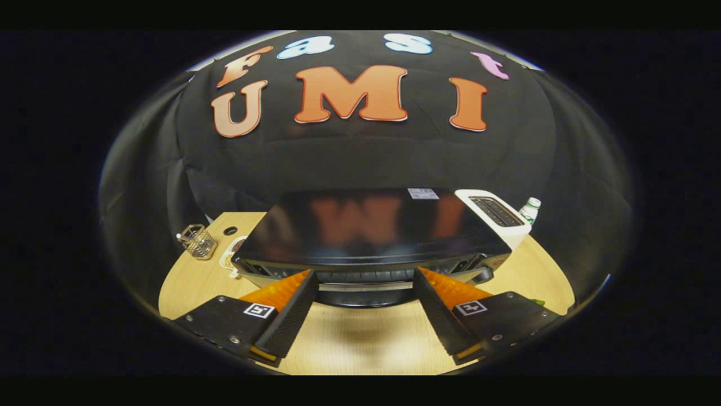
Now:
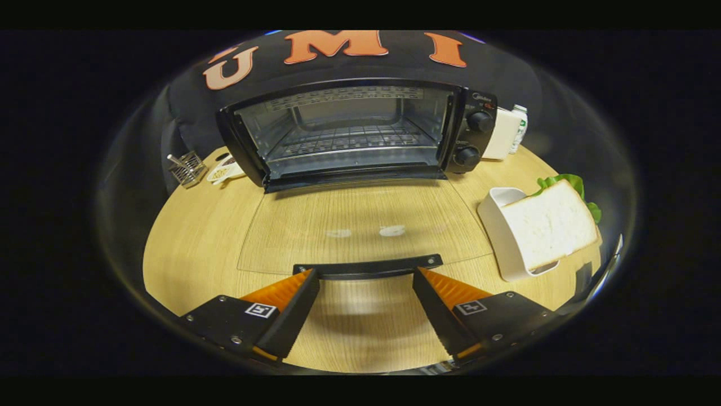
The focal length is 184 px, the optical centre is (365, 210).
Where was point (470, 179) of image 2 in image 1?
hidden
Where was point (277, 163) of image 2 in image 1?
hidden
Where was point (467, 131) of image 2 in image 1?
hidden
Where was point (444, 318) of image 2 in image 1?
on the gripper
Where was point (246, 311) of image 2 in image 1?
on the gripper
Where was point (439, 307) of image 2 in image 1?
on the gripper
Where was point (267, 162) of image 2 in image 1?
hidden
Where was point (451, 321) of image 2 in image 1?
on the gripper
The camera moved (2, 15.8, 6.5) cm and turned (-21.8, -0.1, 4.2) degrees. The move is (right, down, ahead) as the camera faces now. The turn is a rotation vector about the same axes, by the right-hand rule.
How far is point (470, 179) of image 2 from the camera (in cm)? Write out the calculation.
In image 1: hidden, so can't triangulate
Estimated depth ≈ 29.5 cm
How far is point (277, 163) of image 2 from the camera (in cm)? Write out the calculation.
In image 1: hidden, so can't triangulate
Estimated depth ≈ 27.5 cm
